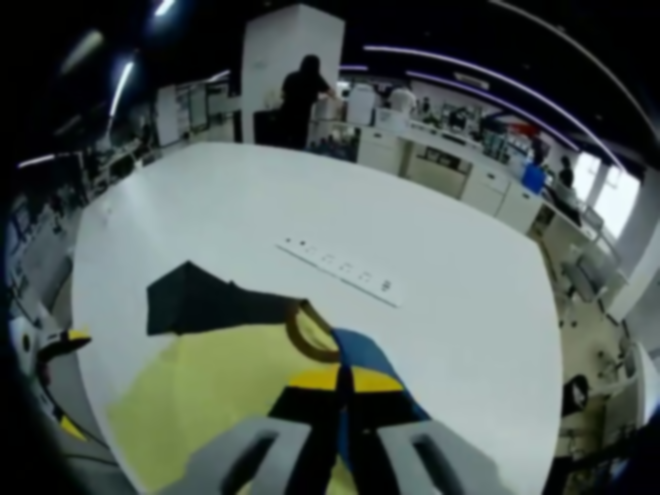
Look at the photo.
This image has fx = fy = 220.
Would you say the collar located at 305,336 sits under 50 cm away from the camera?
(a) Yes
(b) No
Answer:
a
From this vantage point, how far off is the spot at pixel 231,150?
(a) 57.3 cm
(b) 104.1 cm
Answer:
b
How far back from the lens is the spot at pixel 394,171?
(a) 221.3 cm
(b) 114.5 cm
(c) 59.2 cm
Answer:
a
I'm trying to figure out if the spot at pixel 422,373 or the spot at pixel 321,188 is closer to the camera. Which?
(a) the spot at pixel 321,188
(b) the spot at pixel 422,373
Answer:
b
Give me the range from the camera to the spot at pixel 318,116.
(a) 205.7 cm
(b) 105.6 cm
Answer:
a
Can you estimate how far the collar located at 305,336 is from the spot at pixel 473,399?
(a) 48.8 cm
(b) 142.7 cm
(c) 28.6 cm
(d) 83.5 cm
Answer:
c
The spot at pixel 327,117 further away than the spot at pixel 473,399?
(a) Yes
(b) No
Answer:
a
